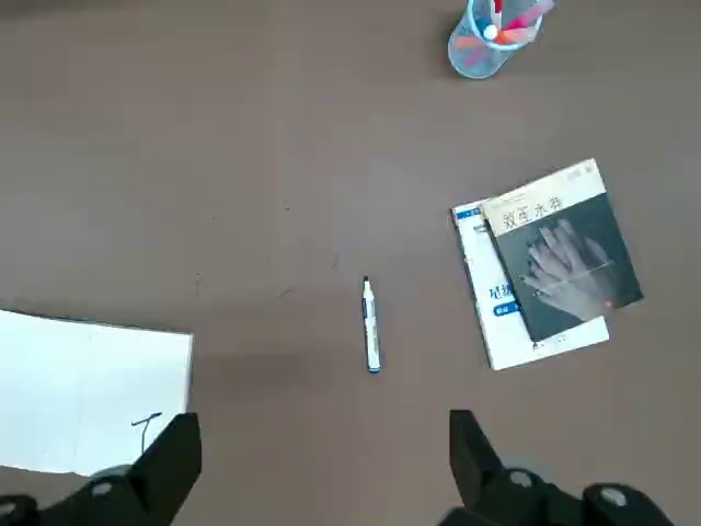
Question: So how far is the marker near column 370, row 326 from pixel column 150, row 212, in centimeters? Return JSON.
Answer: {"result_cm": 34.7}

Question: What's the distance to the marker near column 370, row 326 from the camera position, in centimeters? Return JSON.
Answer: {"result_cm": 59.6}

Question: Depth of pixel column 483, row 244 from the viewer, in centimeters? Return JSON.
Answer: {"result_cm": 59.3}

Question: Can you measure pixel column 632, row 149 to the notebook near column 88, row 396, in centimeters? Return JSON.
Answer: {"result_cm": 84.4}

Question: From the viewpoint of this shot, is the notebook near column 88, row 396 under 120 centimetres away? Return JSON.
Answer: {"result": true}

Question: From the camera, how far is pixel column 254, row 29, in centimeters? Return JSON.
Answer: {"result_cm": 58.7}

Question: What depth would a depth sensor at the camera report for pixel column 263, row 71, in centimeters? Return JSON.
Answer: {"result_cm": 58.9}

